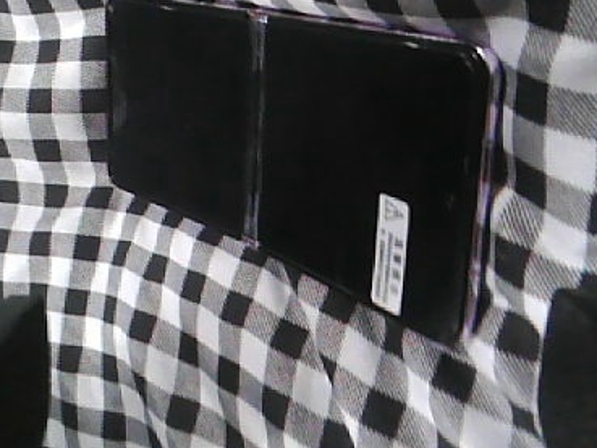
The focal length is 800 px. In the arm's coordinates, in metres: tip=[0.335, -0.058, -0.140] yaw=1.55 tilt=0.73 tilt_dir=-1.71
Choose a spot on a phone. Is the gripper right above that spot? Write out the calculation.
Phone: at (298, 162)
Going straight down, the gripper lands at: (533, 219)
Offset right in the image ~ -0.074 m
Offset up in the image ~ -0.005 m, ignoring height (the point only appears above the landing spot because of the viewpoint)
Image right, in the arm's axes = (cos(yaw), sin(yaw)) = (cos(1.55), sin(1.55)) = (0.021, 1.000)
Image up, in the arm's axes = (-sin(yaw), cos(yaw)) = (-1.000, 0.021)
Move = offset right * image right + offset up * image up = -0.074 * (0.021, 1.000) + (-0.005) * (-1.000, 0.021) = (0.003, -0.074) m
Target = tip + move = (0.335, -0.058) + (0.003, -0.074) = (0.338, -0.132) m
Distance to move = sqrt(0.003**2 + (-0.074)**2) = 0.074 m
Lined up (within 0.02 m)? 0.074 >= 0.02, so no
